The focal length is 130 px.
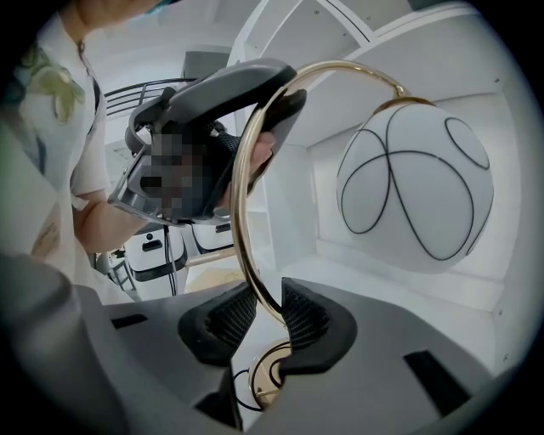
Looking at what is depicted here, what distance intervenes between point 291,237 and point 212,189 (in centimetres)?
44.9

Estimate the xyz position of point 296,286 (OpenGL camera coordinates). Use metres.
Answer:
(0.015, -0.043, -0.071)

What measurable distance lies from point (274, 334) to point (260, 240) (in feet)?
1.700

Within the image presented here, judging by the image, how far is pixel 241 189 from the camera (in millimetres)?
83

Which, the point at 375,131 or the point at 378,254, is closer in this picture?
the point at 375,131

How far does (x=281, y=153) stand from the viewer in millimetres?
468

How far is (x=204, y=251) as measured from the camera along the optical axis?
3.717 feet

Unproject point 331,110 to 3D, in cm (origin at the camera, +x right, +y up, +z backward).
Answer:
(15.4, 26.8, -25.4)

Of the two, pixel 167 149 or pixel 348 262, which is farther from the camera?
pixel 348 262

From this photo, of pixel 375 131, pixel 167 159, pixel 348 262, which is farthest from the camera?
pixel 348 262

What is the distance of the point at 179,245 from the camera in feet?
3.285

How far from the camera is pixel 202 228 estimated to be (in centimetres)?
112.9

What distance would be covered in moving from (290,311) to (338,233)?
490 millimetres

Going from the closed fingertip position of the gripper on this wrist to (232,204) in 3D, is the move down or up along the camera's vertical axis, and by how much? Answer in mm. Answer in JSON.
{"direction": "up", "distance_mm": 60}

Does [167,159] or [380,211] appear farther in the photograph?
[380,211]

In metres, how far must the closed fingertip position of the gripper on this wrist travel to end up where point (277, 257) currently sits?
0.401

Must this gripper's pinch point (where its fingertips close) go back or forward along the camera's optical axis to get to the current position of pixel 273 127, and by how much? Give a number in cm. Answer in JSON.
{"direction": "back", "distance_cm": 2.5}

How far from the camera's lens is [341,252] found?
472 millimetres

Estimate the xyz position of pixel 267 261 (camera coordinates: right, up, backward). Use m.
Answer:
(-0.018, -0.216, -0.583)

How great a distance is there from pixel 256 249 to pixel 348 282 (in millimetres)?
504

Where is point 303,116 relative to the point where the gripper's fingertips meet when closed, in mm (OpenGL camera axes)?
(92, 316, -183)

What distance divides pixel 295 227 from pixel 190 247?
1.201m

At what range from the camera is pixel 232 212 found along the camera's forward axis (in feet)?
0.243

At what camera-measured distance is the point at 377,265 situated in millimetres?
343

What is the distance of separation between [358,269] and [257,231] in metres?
0.522

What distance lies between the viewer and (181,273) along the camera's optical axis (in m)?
0.934

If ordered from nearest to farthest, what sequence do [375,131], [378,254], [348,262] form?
[375,131], [378,254], [348,262]
